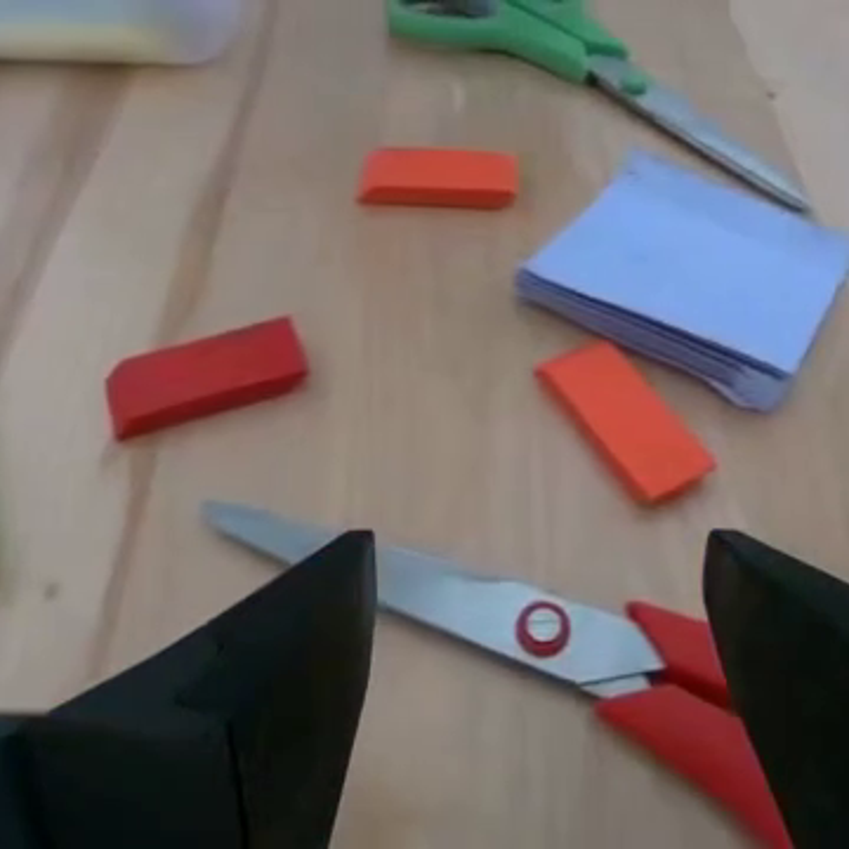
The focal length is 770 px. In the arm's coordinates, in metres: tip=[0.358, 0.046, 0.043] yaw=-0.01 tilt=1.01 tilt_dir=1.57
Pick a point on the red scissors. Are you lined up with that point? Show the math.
Red scissors: pixel (520, 635)
Where the gripper would land, going straight down: (518, 687)
Offset right in the picture ≈ 0.000 m
Offset up in the picture ≈ 0.008 m
Picture right, in the arm's axes = (cos(yaw), sin(yaw)) = (cos(-0.01), sin(-0.01)) = (1.000, -0.010)
Picture up, in the arm's axes = (-sin(yaw), cos(yaw)) = (0.010, 1.000)
Move = offset right × picture right + offset up × picture up = 0.000 × (1.000, -0.010) + 0.008 × (0.010, 1.000) = (0.000, 0.008) m
Goal = tip + move = (0.358, 0.046) + (0.000, 0.008) = (0.358, 0.054) m
Distance to move = √(0.000² + 0.008²) = 0.008 m
Lined up (within 0.02 m)? 0.008 < 0.02, so yes
